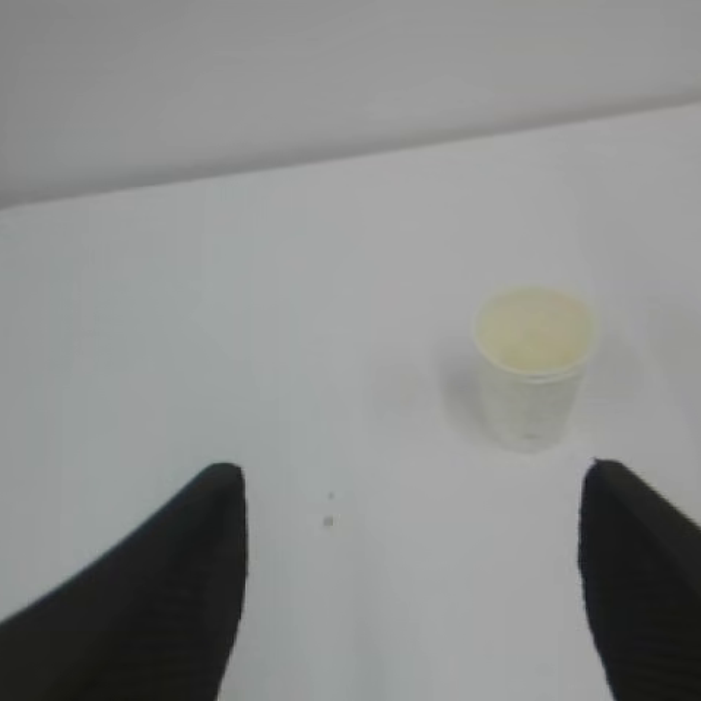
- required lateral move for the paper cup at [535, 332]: Right.
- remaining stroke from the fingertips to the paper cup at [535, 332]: 0.33 m.
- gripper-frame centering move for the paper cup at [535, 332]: Right 0.08 m, down 0.10 m.
